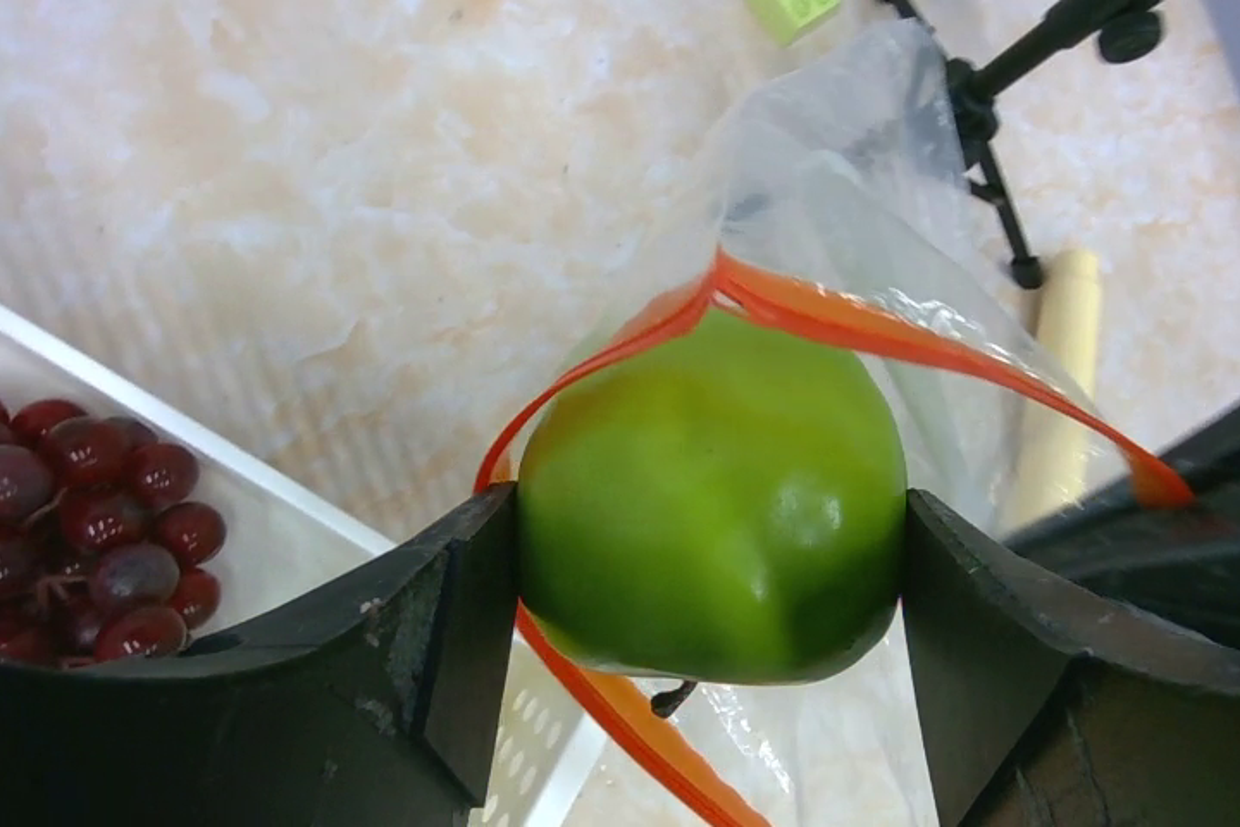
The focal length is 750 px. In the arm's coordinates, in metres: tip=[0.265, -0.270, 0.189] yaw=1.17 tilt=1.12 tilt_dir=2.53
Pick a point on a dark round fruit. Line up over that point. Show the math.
Dark round fruit: at (192, 529)
Going straight down, the gripper lands at: (707, 510)
Offset right in the picture ≈ -0.116 m
Offset up in the picture ≈ 0.001 m
Picture right, in the arm's axes = (cos(yaw), sin(yaw)) = (cos(1.17), sin(1.17)) = (0.390, 0.921)
Picture up, in the arm's axes = (-sin(yaw), cos(yaw)) = (-0.921, 0.390)
Move = offset right · picture right + offset up · picture up = -0.116 · (0.390, 0.921) + 0.001 · (-0.921, 0.390) = (-0.046, -0.106) m
Goal = tip + move = (0.265, -0.270) + (-0.046, -0.106) = (0.219, -0.376) m
Length of the move = √((-0.046)² + (-0.106)²) = 0.116 m
Already lined up (within 0.02 m)? 0.116 ≥ 0.02, so no
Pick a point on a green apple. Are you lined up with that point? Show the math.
Green apple: at (713, 483)
Going straight down, the gripper lands at: (707, 510)
Offset right in the picture ≈ -0.012 m
Offset up in the picture ≈ 0.001 m
Picture right, in the arm's axes = (cos(yaw), sin(yaw)) = (cos(1.17), sin(1.17)) = (0.390, 0.921)
Picture up, in the arm's axes = (-sin(yaw), cos(yaw)) = (-0.921, 0.390)
Move = offset right · picture right + offset up · picture up = -0.012 · (0.390, 0.921) + 0.001 · (-0.921, 0.390) = (-0.006, -0.011) m
Goal = tip + move = (0.265, -0.270) + (-0.006, -0.011) = (0.259, -0.281) m
Length of the move = √((-0.006)² + (-0.011)²) = 0.013 m
Lined up (within 0.02 m)? 0.013 < 0.02, so yes
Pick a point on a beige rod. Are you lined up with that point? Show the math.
Beige rod: at (1078, 309)
Going straight down, the gripper lands at: (707, 510)
Offset right in the picture ≈ 0.287 m
Offset up in the picture ≈ 0.131 m
Picture right, in the arm's axes = (cos(yaw), sin(yaw)) = (cos(1.17), sin(1.17)) = (0.390, 0.921)
Picture up, in the arm's axes = (-sin(yaw), cos(yaw)) = (-0.921, 0.390)
Move = offset right · picture right + offset up · picture up = 0.287 · (0.390, 0.921) + 0.131 · (-0.921, 0.390) = (-0.009, 0.315) m
Goal = tip + move = (0.265, -0.270) + (-0.009, 0.315) = (0.256, 0.045) m
Length of the move = √((-0.009)² + 0.315²) = 0.315 m
Lined up (within 0.02 m)? 0.315 ≥ 0.02, so no
